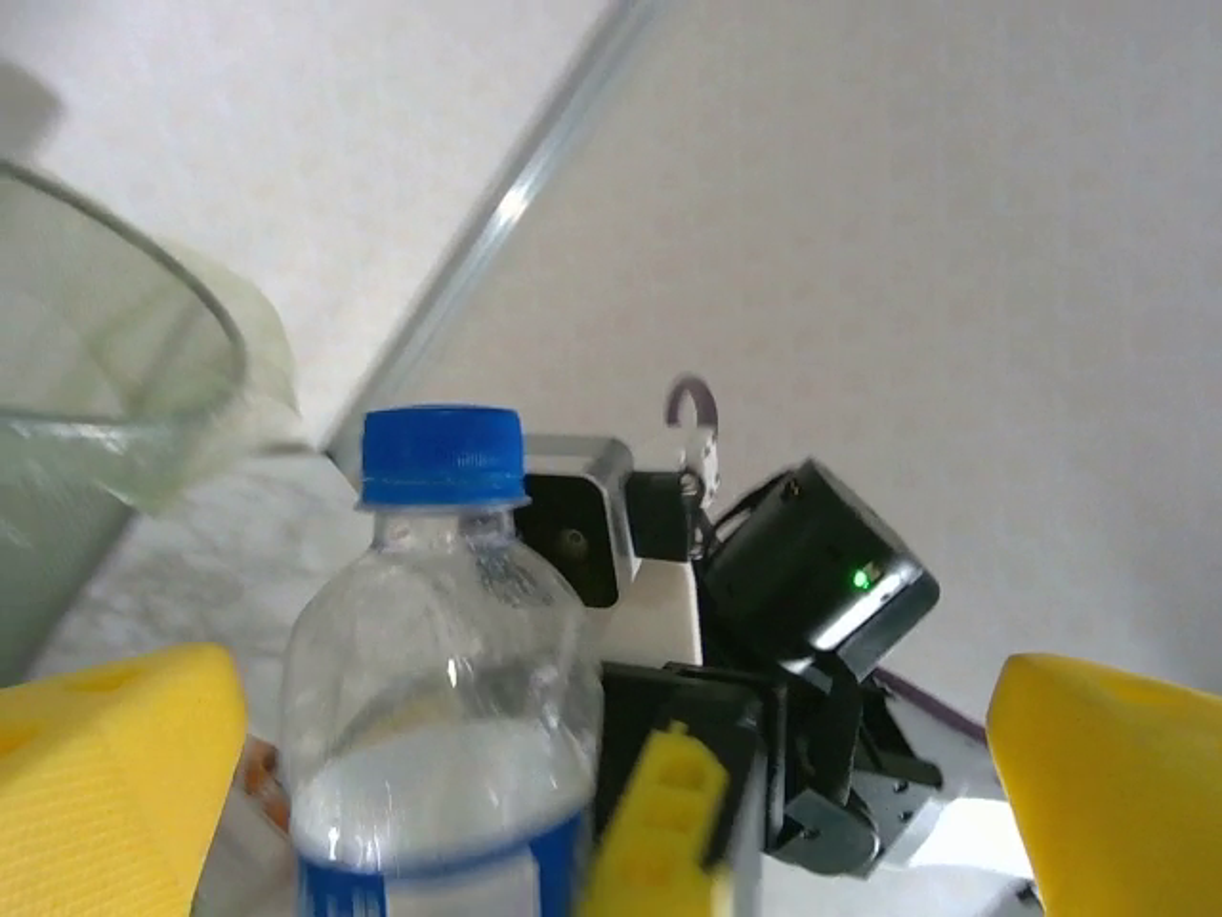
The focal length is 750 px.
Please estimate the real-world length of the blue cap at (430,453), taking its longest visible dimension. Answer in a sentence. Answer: I'd put the blue cap at (430,453) at 29 millimeters.
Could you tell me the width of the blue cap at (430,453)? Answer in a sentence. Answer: I'd say 18 millimeters.
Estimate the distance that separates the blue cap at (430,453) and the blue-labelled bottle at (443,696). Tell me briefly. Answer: 42 millimeters or so.
